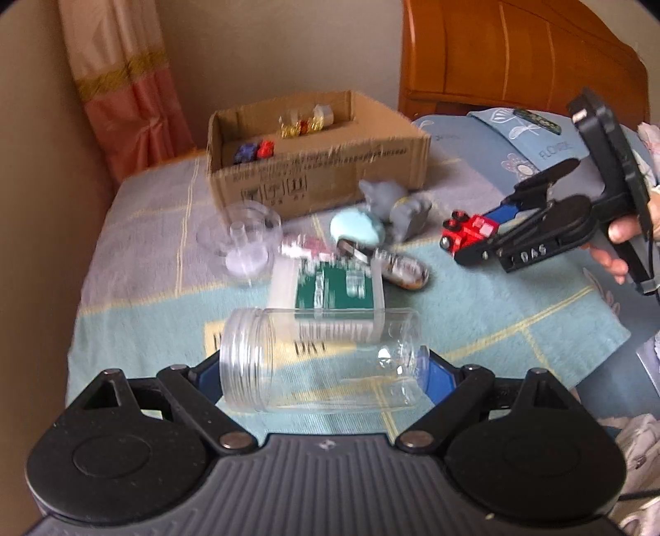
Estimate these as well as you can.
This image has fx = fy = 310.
Determine whether the spot at (x=367, y=405) is positioned at a distance of less than 5.7 cm from the camera. True or false?
False.
the camera and the spot at (x=549, y=219) more than 30 cm apart? True or false?
False.
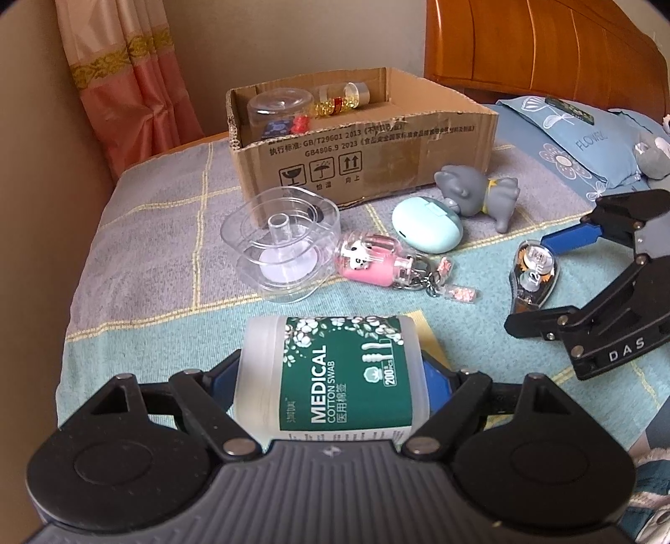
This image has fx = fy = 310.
Determine whether the blue pillow seen at (x=578, y=138) is positioned at a distance of less than 40 cm from the camera. True or false?
False.
the camera and the grey toy animal seen at (x=478, y=194) more than 40 cm apart? True or false?
False.
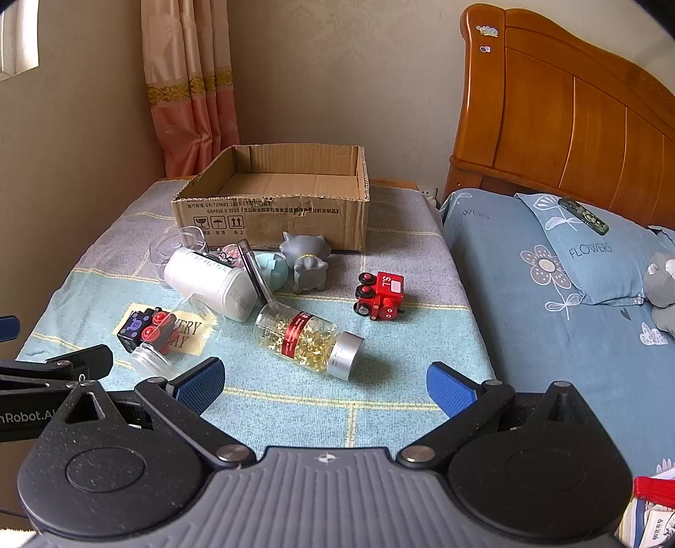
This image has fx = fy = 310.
Determine whether the capsule bottle seen at (x=308, y=337) is positioned at a distance of less than 60 cm from the camera. True or false?
True.
the camera and the white bottle seen at (x=209, y=283) more than 50 cm apart? True or false?
False.
